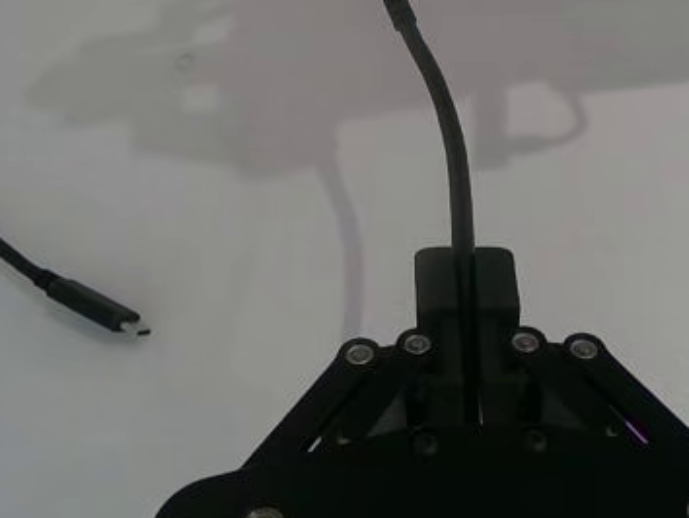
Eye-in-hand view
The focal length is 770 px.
camera depth of pixel (619, 230) (inches) = 9.2
viewer distance to pixel (686, 139) (inches) = 9.5
estimated depth of pixel (207, 495) (inches) = 4.4
pixel (368, 205) z distance from camera (inches) = 10.1
pixel (220, 191) observed depth (inches) = 10.7
distance from camera to pixel (678, 53) (inches) = 10.1
pixel (148, 489) depth (from camera) (inches) = 9.1
